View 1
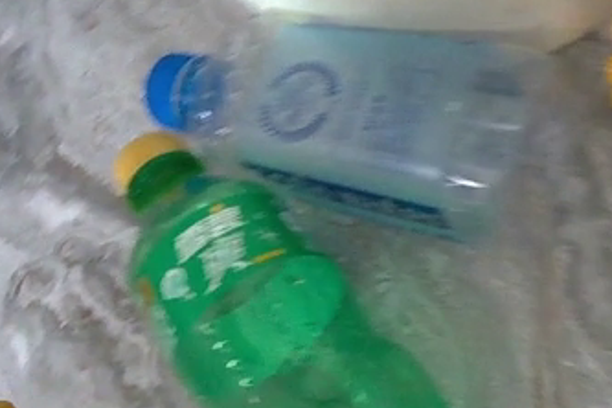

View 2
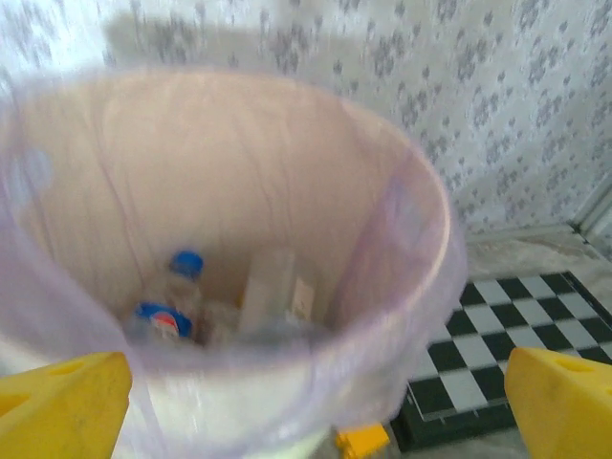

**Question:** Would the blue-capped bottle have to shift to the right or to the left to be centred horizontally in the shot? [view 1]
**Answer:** left

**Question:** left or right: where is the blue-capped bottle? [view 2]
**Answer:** left

